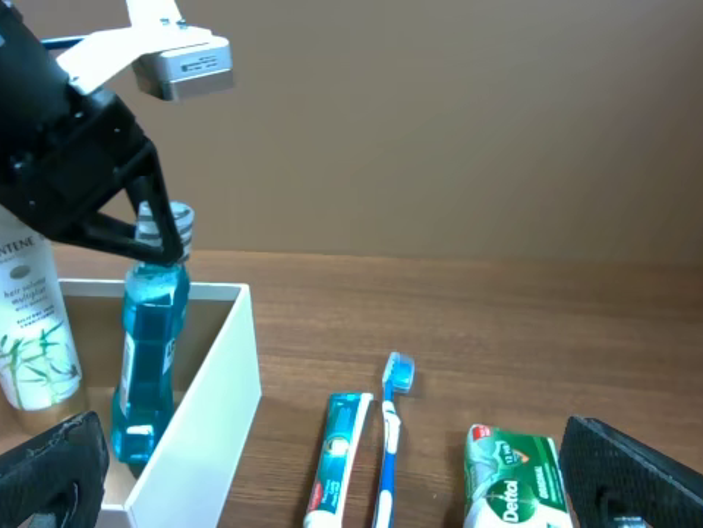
From the camera's point of view, is the surface at (325, 52) more than 1.1 m away?
No.
From the camera's point of view, is the surface at (681, 254) more than 1 m away?
No.
From the camera's point of view, is the surface at (630, 188) more than 0.3 m away?
Yes.
